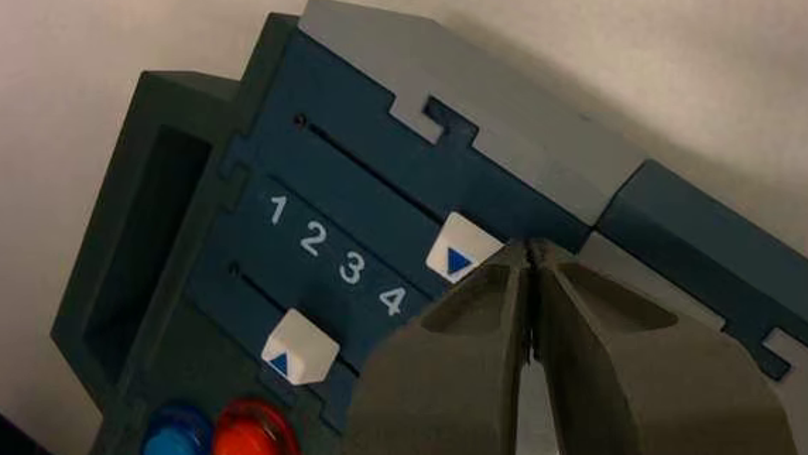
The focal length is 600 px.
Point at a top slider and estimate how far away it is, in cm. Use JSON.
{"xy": [461, 249], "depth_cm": 14.3}
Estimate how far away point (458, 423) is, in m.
0.070
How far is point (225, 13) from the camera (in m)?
0.285
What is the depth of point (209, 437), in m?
0.199
